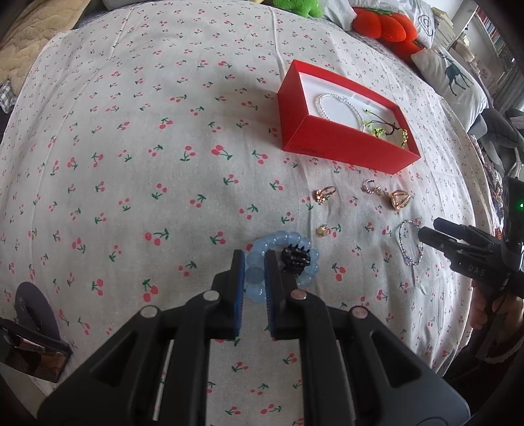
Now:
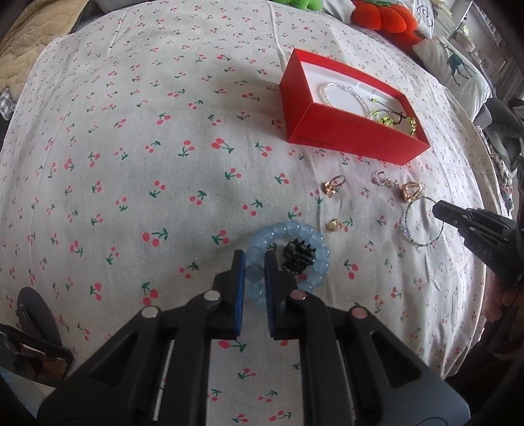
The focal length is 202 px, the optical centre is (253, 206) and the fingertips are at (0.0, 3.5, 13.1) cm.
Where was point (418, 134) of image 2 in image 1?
[409, 145]
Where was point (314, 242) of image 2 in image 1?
[305, 246]
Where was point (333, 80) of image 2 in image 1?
[329, 91]
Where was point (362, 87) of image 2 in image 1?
[357, 97]
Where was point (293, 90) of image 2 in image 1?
[290, 101]
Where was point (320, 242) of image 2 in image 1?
[309, 246]
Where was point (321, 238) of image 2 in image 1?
[309, 243]
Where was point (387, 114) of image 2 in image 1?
[380, 125]
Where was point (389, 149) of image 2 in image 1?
[380, 159]
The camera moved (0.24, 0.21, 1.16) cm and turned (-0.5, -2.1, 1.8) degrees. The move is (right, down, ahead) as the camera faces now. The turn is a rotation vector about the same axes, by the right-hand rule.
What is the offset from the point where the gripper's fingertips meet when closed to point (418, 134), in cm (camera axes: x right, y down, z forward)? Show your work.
Match in image 1: (409, 145)
Lens distortion: too large to triangulate
Depth by eye: about 18.3 cm
Right of the camera: about 21.3 cm
Down from the camera: about -9.2 cm
From the fingertips = (right, down, depth) - fingertips = (21.3, -9.2, 18.3) - (0.0, 3.5, 13.1) = (21.3, -12.7, 5.2) cm
Would closing now pinch that exact spot? no
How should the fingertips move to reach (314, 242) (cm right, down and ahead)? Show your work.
Match in image 1: (305, 246)
Lens distortion: small
With the camera's turn undone = (305, 246) rotated by (0.5, 2.1, -1.8) degrees = (314, 243)
Disparity in y = 243 - 242 = 1 px, too small to triangulate
Depth by eye: about 14.0 cm
Right of the camera: about 4.4 cm
Down from the camera: about 2.6 cm
From the fingertips = (right, down, depth) - fingertips = (4.4, 2.6, 14.0) - (0.0, 3.5, 13.1) = (4.4, -0.9, 0.9) cm
Would closing now pinch that exact spot? maybe
